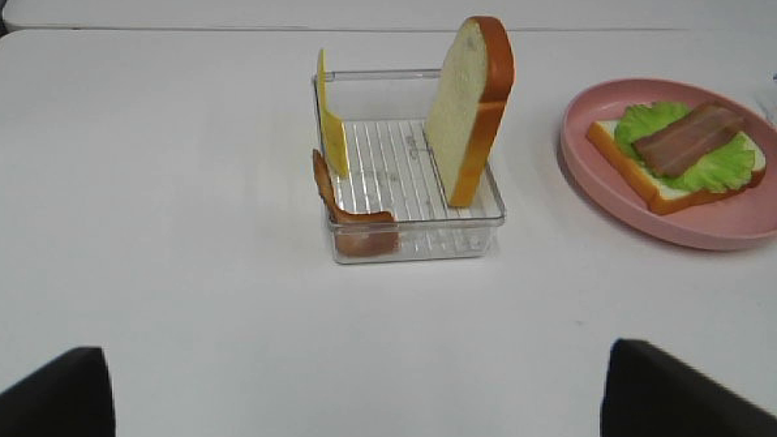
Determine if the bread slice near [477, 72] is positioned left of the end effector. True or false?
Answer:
False.
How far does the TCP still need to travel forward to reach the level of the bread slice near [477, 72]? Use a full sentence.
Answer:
Along where the gripper points, the separation between its tips and the bread slice near [477, 72] is 383 millimeters.
